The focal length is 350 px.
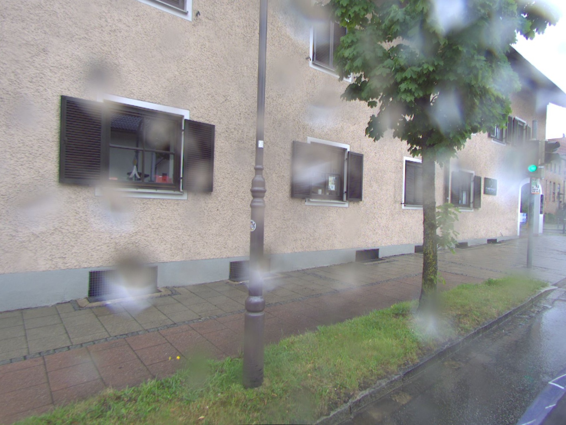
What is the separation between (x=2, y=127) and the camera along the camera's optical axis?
430 centimetres

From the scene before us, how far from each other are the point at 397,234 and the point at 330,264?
2.77 meters

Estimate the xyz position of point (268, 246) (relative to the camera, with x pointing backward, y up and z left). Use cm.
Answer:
(-697, -65, 29)

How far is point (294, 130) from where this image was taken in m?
7.29

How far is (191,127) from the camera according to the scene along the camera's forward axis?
5809 mm

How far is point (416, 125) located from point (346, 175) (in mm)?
4315

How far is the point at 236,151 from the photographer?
6453 millimetres

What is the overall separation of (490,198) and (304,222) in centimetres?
991

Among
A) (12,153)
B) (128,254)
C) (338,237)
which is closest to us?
(12,153)

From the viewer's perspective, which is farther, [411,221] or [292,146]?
[411,221]

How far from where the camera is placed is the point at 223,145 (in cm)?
627

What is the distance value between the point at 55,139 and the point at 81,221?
1.11 m

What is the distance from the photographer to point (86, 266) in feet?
16.2

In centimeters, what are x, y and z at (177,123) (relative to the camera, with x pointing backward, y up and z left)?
(-578, 142, 174)

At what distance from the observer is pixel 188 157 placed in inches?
229

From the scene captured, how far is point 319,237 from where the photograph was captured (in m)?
7.88

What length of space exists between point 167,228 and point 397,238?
21.4 ft

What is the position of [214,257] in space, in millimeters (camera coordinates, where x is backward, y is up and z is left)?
(-6229, -762, 1225)

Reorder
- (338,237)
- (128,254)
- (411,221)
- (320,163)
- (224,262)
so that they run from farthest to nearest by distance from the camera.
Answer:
1. (320,163)
2. (411,221)
3. (338,237)
4. (224,262)
5. (128,254)

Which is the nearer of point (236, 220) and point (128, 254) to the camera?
point (128, 254)

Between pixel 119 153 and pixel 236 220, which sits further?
pixel 119 153

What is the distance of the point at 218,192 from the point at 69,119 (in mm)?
2493

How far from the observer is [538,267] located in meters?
8.81
